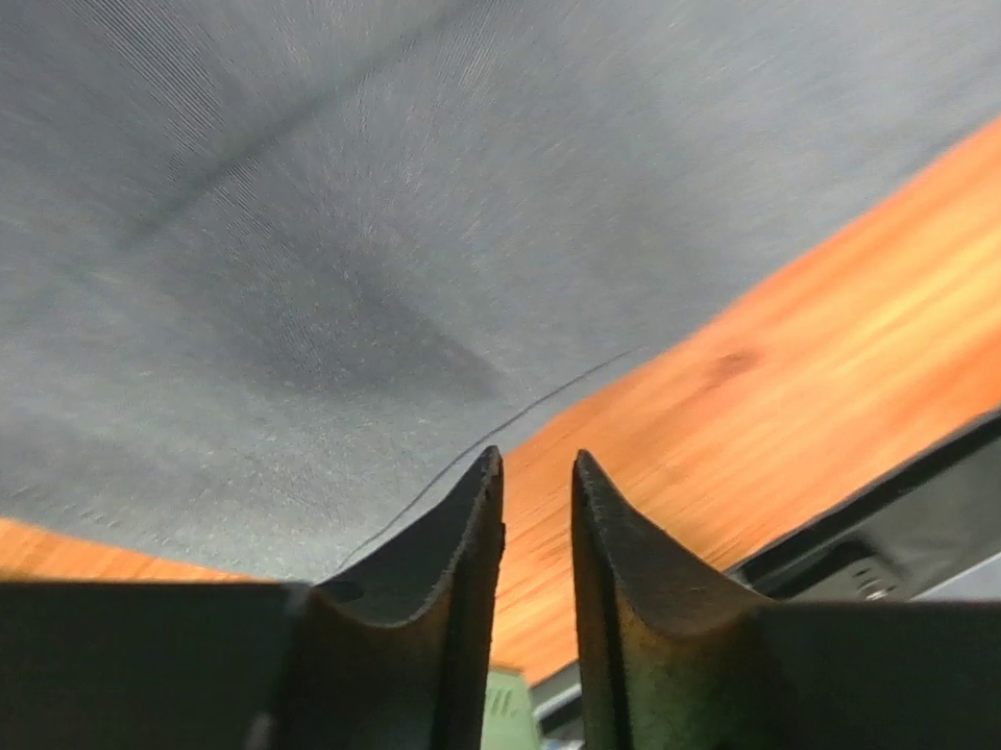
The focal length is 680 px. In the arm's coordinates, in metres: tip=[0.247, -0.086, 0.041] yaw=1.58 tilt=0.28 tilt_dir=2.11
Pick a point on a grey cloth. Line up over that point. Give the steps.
Grey cloth: at (283, 235)
Where the gripper would land: (507, 374)
Gap right in the image ≈ -0.044 m
Gap up in the image ≈ 0.047 m
Image right, in the arm's axes = (cos(yaw), sin(yaw)) = (cos(1.58), sin(1.58)) = (-0.009, 1.000)
Image up, in the arm's axes = (-sin(yaw), cos(yaw)) = (-1.000, -0.009)
Move = gap right × image right + gap up × image up = -0.044 × (-0.009, 1.000) + 0.047 × (-1.000, -0.009) = (-0.047, -0.044) m
New position = tip + move = (0.247, -0.086) + (-0.047, -0.044) = (0.200, -0.130) m
Length of the move = √((-0.047)² + (-0.044)²) = 0.064 m
Lined up to begin with (within 0.02 m)? 0.064 ≥ 0.02, so no
